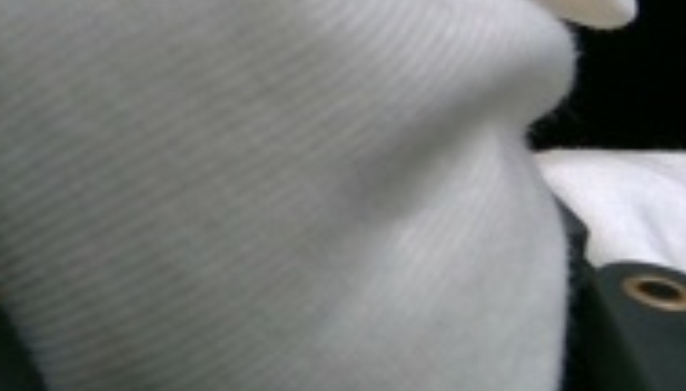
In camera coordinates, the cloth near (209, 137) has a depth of 2.2 in.
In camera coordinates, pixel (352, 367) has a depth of 2.5 in.
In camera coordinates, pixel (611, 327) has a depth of 3.1 in.
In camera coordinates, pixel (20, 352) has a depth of 2.7 in.
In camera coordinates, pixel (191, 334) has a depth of 2.4 in.
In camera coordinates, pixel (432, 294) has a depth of 2.5 in.
